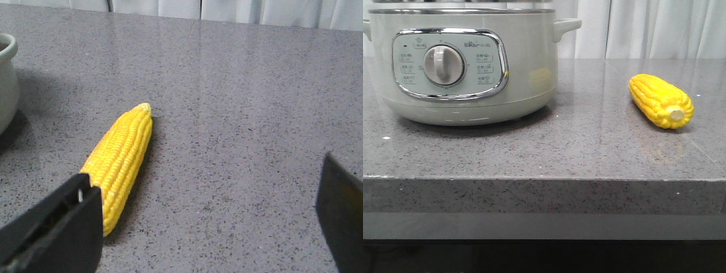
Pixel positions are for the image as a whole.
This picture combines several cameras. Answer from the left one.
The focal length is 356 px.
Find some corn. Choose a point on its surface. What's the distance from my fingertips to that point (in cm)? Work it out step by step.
Where the fingertips would meet: pixel (209, 195), depth ~ 11.7 cm
Corn: pixel (120, 160), depth ~ 33.3 cm
Forward = object depth - fingertip depth = 33.3 - 11.7 = 21.6 cm
Right of the fingertips ~ -7.8 cm
Down from the fingertips ~ 2.7 cm
Distance = sqrt(forward**2 + right**2 + down**2) = sqrt(21.6**2 + (-7.8)**2 + 2.7**2) = 23.1 cm
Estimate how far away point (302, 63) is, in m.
0.607
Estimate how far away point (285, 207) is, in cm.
34.9
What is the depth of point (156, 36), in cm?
67.7
